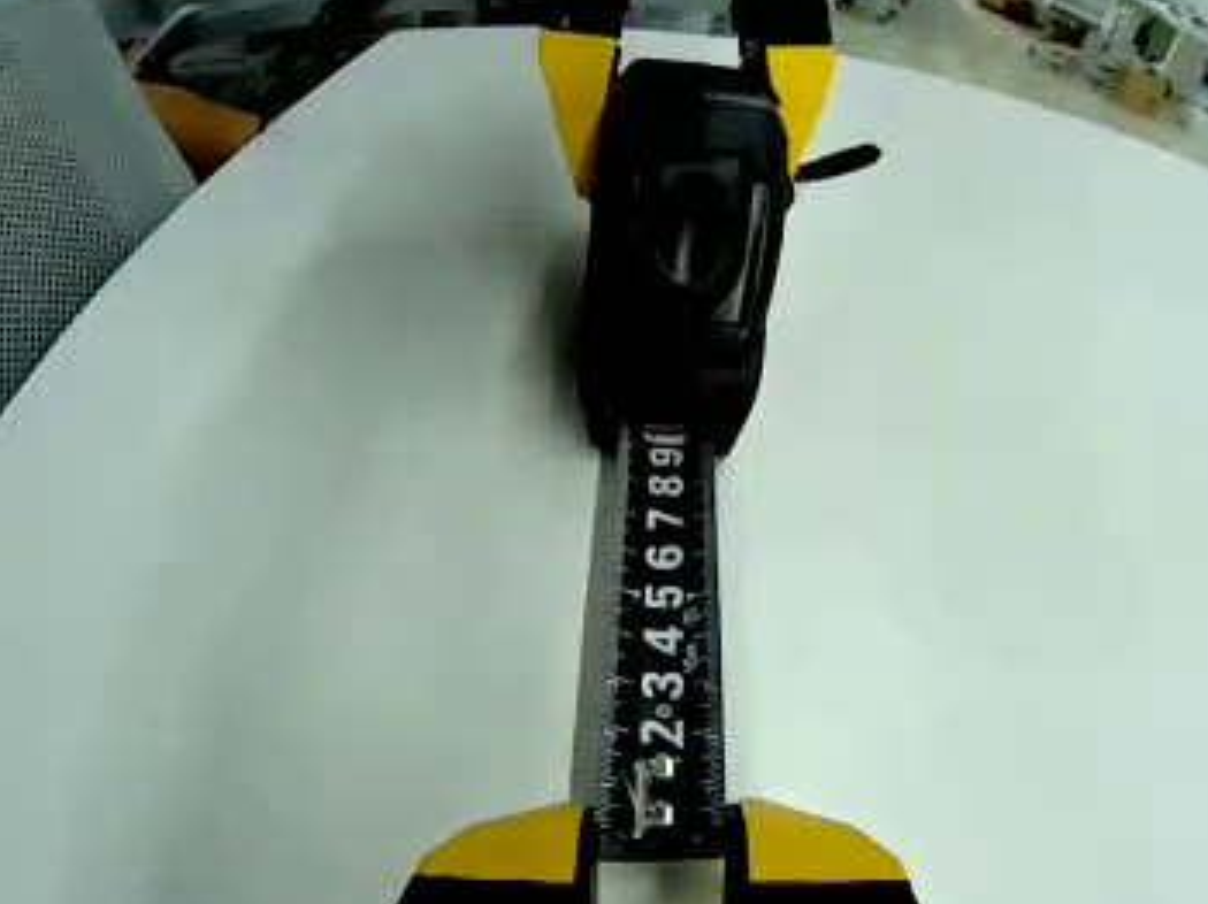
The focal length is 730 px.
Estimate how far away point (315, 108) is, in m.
0.35
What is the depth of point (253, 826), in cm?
11.4
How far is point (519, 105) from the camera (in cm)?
35.7
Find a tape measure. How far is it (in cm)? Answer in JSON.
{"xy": [660, 802], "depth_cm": 12.0}
